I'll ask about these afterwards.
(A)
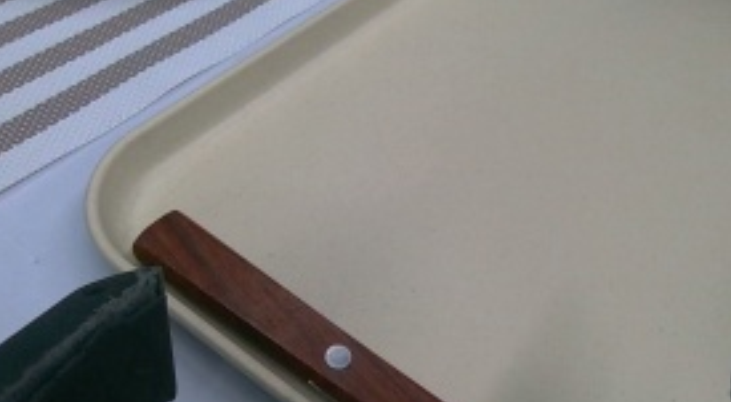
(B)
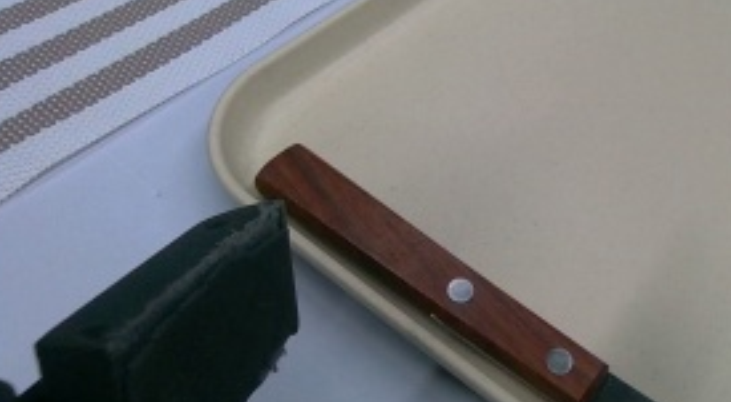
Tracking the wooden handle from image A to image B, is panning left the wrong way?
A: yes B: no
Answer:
A
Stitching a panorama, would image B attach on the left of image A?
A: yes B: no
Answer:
A
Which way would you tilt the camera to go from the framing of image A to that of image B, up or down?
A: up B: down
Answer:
B
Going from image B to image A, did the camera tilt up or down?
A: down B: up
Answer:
B
